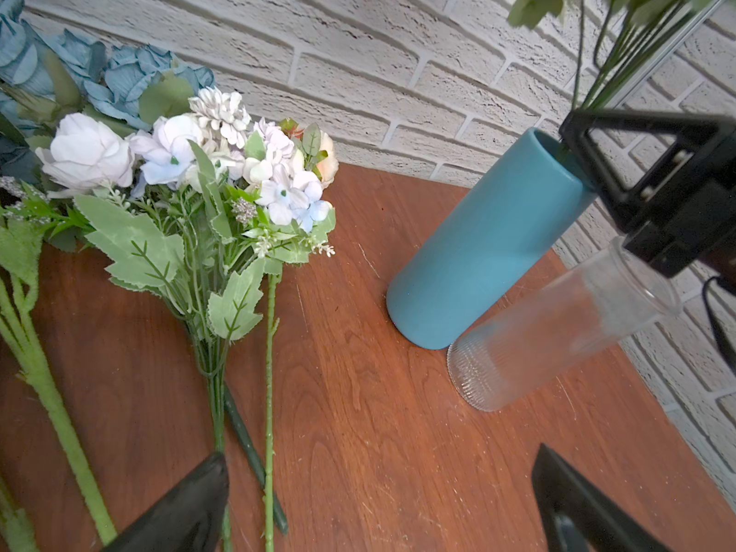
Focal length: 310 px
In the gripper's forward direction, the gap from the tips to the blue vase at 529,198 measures 17.0 cm.
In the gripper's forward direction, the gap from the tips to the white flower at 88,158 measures 12.9 cm.
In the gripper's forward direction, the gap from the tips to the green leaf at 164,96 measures 21.2 cm.
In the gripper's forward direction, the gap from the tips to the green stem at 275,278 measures 20.5 cm.
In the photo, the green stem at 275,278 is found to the left of the gripper.
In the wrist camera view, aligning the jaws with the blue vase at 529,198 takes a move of 11.2 cm to the right and 4.0 cm up.
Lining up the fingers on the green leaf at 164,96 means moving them 16.2 cm to the left and 10.4 cm up.
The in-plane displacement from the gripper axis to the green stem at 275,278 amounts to 9.8 cm to the left and 3.7 cm down.
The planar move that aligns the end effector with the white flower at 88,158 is 16.5 cm to the left and 7.1 cm up.
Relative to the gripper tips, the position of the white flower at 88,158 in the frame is higher.
